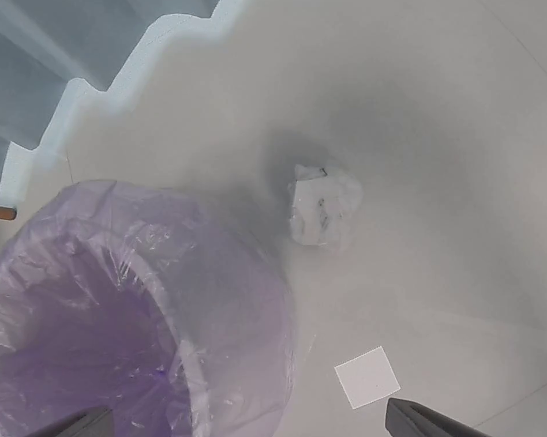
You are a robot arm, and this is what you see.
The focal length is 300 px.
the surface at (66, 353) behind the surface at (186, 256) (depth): 0.057 m.
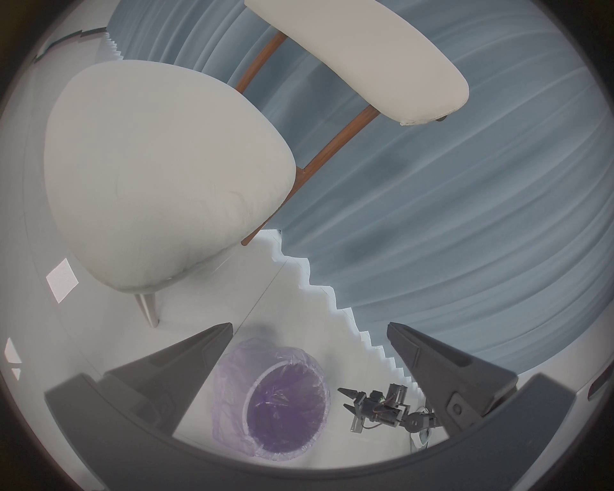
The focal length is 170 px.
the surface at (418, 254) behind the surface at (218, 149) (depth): 0.421 m.
